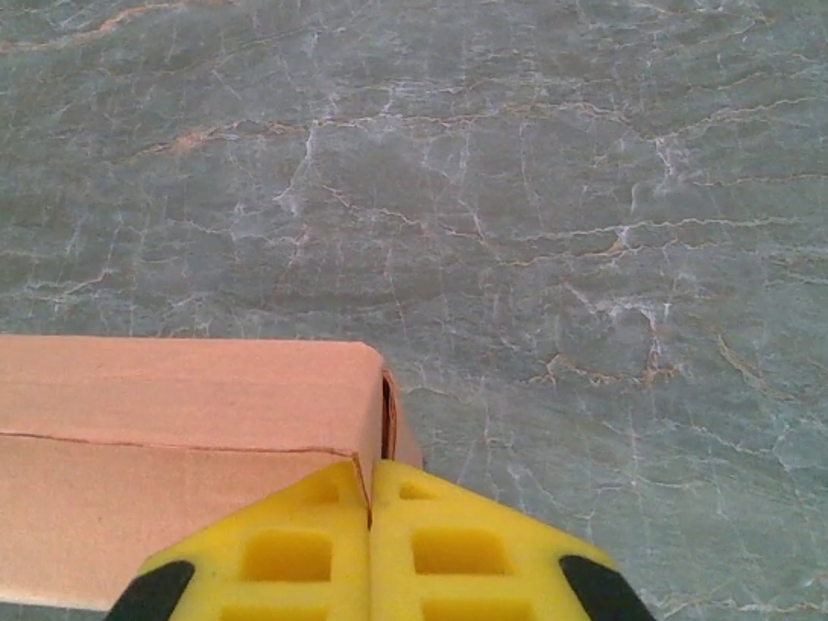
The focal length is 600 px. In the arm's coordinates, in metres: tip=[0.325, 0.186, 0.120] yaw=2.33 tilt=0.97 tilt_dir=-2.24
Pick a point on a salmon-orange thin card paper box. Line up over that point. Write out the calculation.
Salmon-orange thin card paper box: pixel (46, 462)
Spot straight below the gripper: (373, 491)
Offset right in the image ≈ -0.051 m
Offset up in the image ≈ 0.004 m
Image right, in the arm's axes = (cos(yaw), sin(yaw)) = (cos(2.33), sin(2.33)) = (-0.688, 0.725)
Image up, in the arm's axes = (-sin(yaw), cos(yaw)) = (-0.725, -0.688)
Move = offset right * image right + offset up * image up = -0.051 * (-0.688, 0.725) + 0.004 * (-0.725, -0.688) = (0.032, -0.040) m
New position = tip + move = (0.325, 0.186) + (0.032, -0.040) = (0.357, 0.146) m
Distance to move = sqrt(0.032^2 + (-0.040)^2) = 0.051 m
Lined up already (within 0.02 m)? 0.051 >= 0.02, so no
